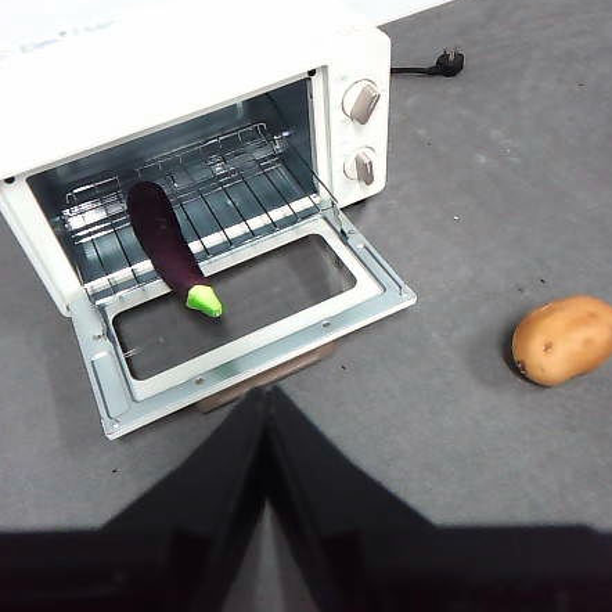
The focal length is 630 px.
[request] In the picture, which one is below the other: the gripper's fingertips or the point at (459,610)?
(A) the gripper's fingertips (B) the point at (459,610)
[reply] (B)
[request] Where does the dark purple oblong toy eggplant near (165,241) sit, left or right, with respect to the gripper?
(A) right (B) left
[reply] (B)
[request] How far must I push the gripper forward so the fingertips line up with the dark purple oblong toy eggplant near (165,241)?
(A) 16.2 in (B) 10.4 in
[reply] (A)
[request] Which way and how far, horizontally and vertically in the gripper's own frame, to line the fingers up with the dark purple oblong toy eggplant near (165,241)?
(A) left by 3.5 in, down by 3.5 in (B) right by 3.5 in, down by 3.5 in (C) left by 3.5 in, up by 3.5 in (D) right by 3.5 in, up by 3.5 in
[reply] (A)
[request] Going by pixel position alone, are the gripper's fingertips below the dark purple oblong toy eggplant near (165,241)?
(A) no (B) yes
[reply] (B)
